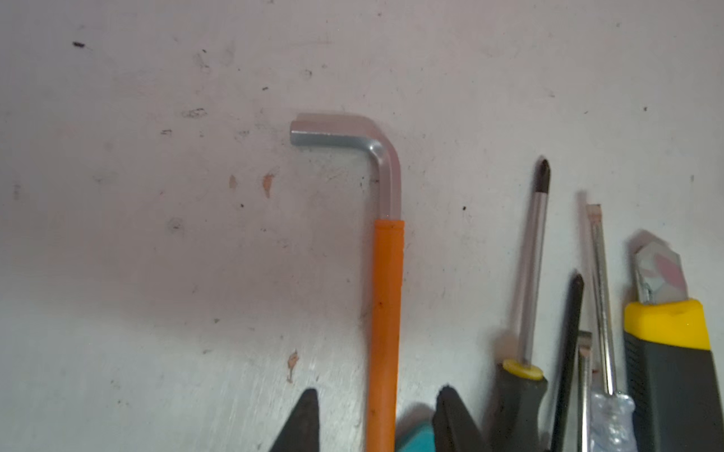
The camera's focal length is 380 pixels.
Input: Estimate depth: the spot at pixel (27, 248).
(a) 250 mm
(b) 135 mm
Output: (b) 135 mm
Input: How far is the spot at pixel (588, 220) from where the picture was taken?
(a) 404 mm
(b) 246 mm
(c) 151 mm
(d) 661 mm
Output: (c) 151 mm
Input: What is the distance between the camera and the spot at pixel (116, 173)?
(a) 220 mm
(b) 83 mm
(c) 135 mm
Output: (c) 135 mm
